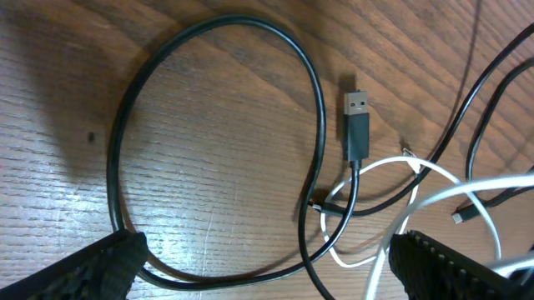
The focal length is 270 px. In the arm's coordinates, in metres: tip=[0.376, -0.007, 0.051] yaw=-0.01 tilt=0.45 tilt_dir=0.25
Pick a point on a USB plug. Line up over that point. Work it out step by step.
USB plug: at (357, 125)
Where the gripper would land: (220, 178)
Gap right in the picture: about 0.083 m
Gap up in the picture: about 0.024 m
Picture right, in the arm's axes = (cos(yaw), sin(yaw)) = (cos(-0.01), sin(-0.01)) = (1.000, -0.010)
Picture up, in the arm's axes = (-sin(yaw), cos(yaw)) = (0.010, 1.000)
Move = gap right * picture right + gap up * picture up = 0.083 * (1.000, -0.010) + 0.024 * (0.010, 1.000) = (0.083, 0.023) m
New position = tip + move = (0.376, -0.007) + (0.083, 0.023) = (0.459, 0.016) m
Distance to move = sqrt(0.083^2 + 0.023^2) = 0.086 m
Lined up before the move (within 0.02 m)? 0.086 >= 0.02, so no
